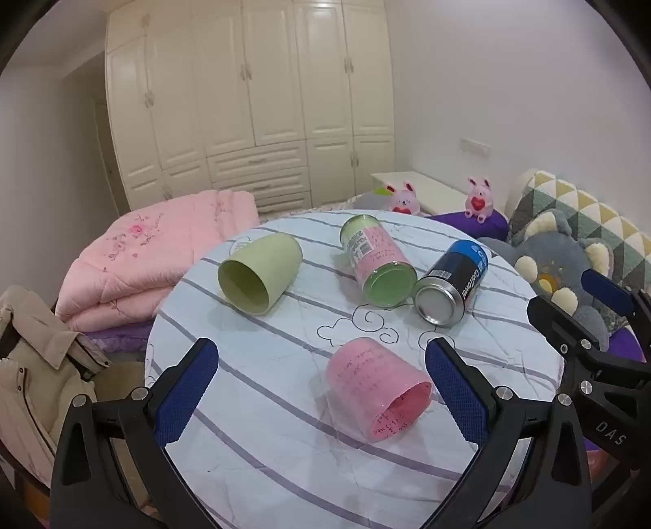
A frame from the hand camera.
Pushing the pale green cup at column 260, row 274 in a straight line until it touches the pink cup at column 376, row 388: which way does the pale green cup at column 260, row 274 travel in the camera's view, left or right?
Right
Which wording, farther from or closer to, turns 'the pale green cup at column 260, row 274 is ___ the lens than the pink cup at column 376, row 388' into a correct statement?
Farther from
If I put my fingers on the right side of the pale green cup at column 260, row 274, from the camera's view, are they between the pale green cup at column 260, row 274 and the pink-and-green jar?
Yes
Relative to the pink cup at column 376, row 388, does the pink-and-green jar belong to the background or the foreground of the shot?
The background
